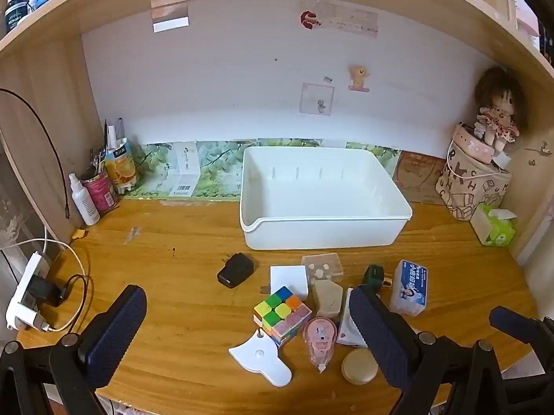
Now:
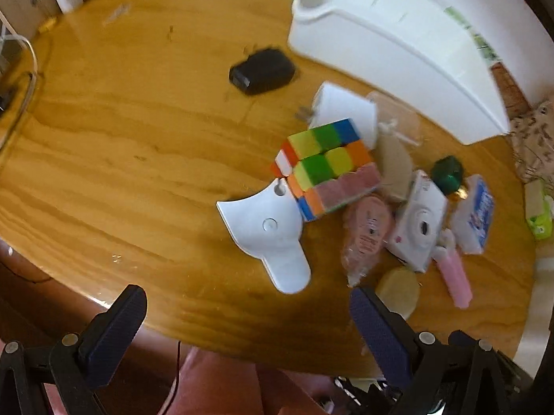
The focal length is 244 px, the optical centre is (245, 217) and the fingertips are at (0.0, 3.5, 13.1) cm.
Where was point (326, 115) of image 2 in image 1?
[274, 287]
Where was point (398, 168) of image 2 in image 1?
[329, 296]
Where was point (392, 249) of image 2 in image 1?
[342, 342]
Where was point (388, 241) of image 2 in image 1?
[336, 339]
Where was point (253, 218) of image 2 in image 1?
[249, 352]
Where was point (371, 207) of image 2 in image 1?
[318, 325]
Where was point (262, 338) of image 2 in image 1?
out of view
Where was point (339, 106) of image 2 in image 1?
[282, 278]
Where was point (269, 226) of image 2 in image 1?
[259, 354]
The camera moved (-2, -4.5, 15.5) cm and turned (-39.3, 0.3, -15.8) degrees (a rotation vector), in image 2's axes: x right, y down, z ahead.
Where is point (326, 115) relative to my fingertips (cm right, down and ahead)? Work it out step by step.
In image 1: (274, 287)
Lens distortion: too large to triangulate
Estimated depth ≈ 18.0 cm
Right of the camera ≈ 6.7 cm
Down from the camera ≈ -8.4 cm
From the fingertips = (right, down, depth) − fingertips = (6.7, -8.4, 18.0) − (0.0, 3.5, 13.1) = (6.7, -11.9, 4.9) cm
Would the fingertips close on that exact spot? no
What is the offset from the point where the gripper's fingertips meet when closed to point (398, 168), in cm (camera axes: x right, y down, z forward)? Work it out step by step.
In image 1: (329, 296)
Lens distortion: too large to triangulate
Estimated depth ≈ 18.7 cm
Right of the camera ≈ 13.9 cm
Down from the camera ≈ -4.5 cm
From the fingertips = (right, down, depth) − fingertips = (13.9, -4.5, 18.7) − (0.0, 3.5, 13.1) = (13.9, -8.0, 5.6) cm
Would the fingertips close on that exact spot? no
